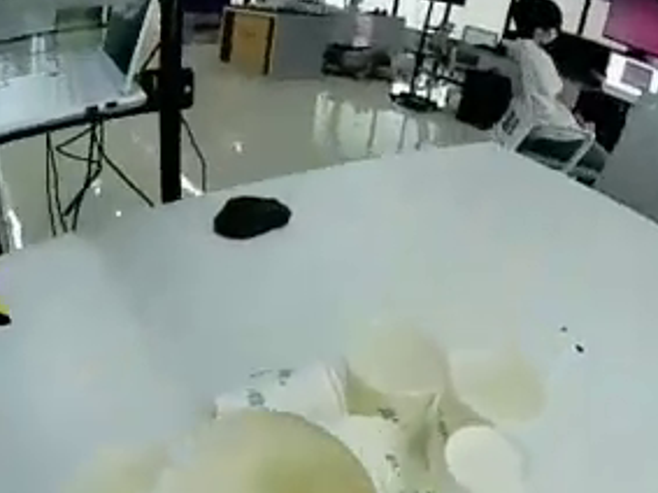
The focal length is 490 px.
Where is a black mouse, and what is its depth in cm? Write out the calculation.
Position in the image: (245, 219)
Endpoints: (217, 217), (289, 217)
Size in pixels = 289 - 217 = 72 px
Physical size ≈ 9.1 cm
Distance from the camera = focal length × physical size / size in pixels = 490 × 9.1 / 72 = 61.9 cm
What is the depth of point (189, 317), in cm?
44.7
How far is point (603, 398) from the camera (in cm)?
45.3
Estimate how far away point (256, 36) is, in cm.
451.8
